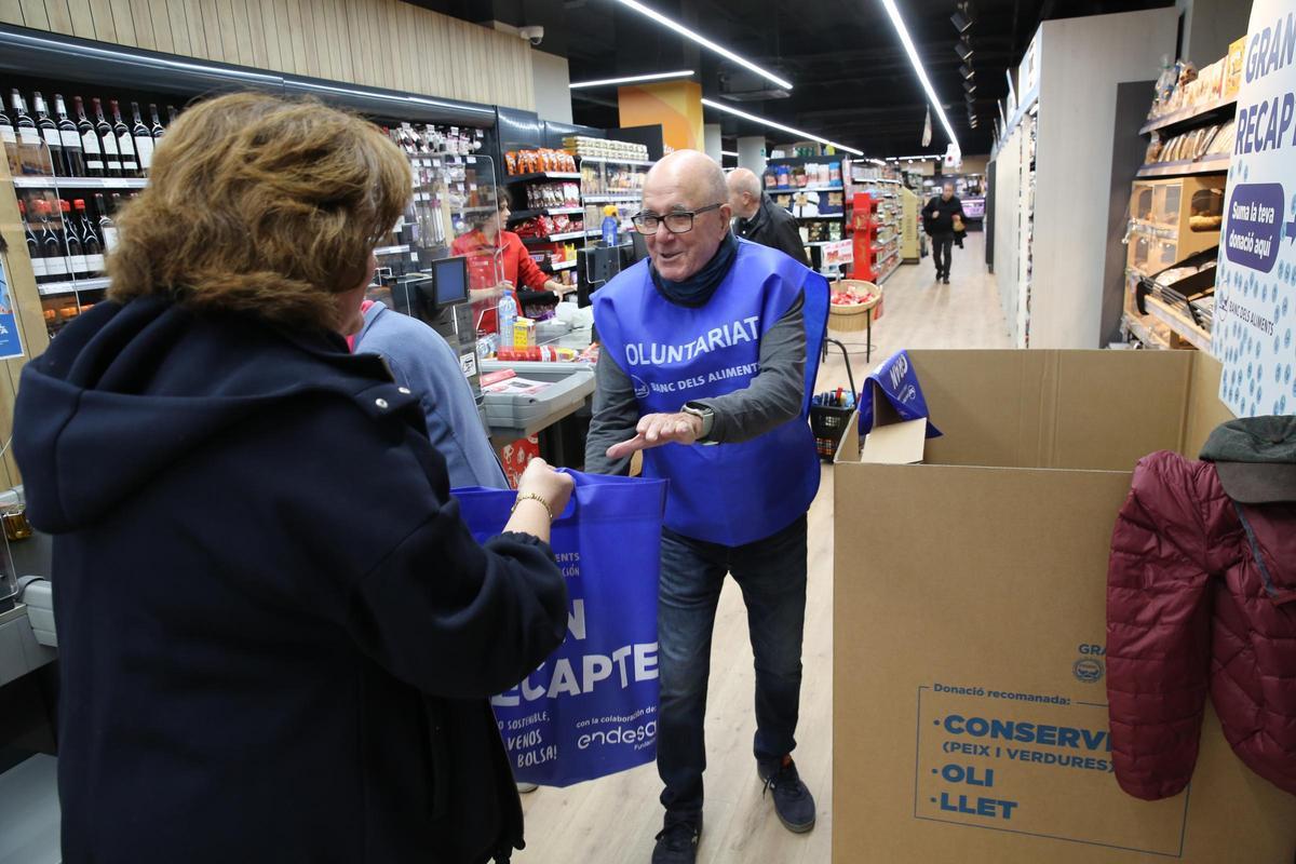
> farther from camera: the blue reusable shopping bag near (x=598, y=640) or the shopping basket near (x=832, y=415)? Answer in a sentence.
Given the blue reusable shopping bag near (x=598, y=640) and the shopping basket near (x=832, y=415), the farther one from the lens is the shopping basket.
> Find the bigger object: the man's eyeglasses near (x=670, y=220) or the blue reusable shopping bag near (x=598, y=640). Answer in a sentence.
For the man's eyeglasses near (x=670, y=220) versus the blue reusable shopping bag near (x=598, y=640), the larger object is the blue reusable shopping bag.
